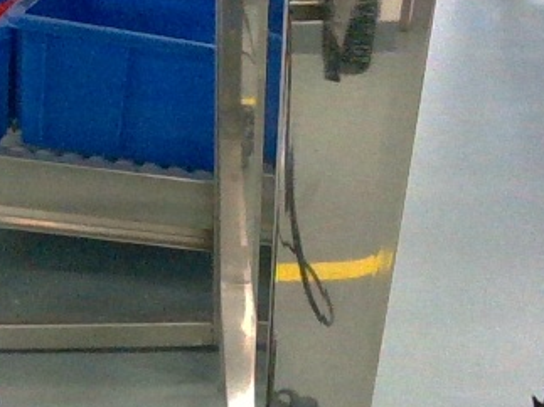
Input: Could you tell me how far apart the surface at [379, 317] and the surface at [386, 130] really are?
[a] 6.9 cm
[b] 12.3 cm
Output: a
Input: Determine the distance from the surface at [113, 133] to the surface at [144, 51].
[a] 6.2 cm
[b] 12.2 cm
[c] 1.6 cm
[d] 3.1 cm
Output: b
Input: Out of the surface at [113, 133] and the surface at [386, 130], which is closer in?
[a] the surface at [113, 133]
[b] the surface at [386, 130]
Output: b
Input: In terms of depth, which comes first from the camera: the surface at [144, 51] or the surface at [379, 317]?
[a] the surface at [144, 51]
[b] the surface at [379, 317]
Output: b
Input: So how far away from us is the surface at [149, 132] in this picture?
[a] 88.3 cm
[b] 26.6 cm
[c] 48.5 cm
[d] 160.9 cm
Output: a
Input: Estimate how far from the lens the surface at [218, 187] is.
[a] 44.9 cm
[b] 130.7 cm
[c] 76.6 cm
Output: c
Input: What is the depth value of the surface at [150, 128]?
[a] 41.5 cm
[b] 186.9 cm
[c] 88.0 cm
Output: c
